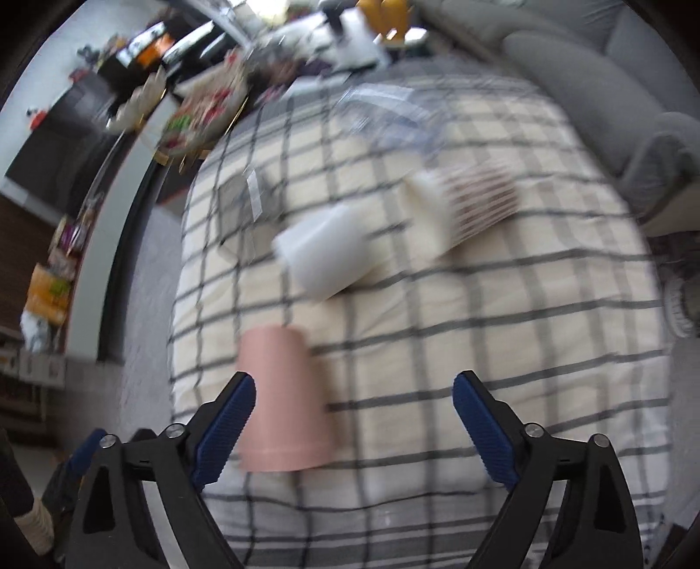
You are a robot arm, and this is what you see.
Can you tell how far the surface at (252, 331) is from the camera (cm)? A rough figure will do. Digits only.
19
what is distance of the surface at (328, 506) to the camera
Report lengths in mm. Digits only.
185
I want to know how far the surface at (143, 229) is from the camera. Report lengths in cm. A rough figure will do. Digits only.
126
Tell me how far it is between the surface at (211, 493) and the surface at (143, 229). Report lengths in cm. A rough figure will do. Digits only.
170
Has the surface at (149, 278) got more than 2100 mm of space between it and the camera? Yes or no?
no
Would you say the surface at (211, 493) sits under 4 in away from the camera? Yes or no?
no
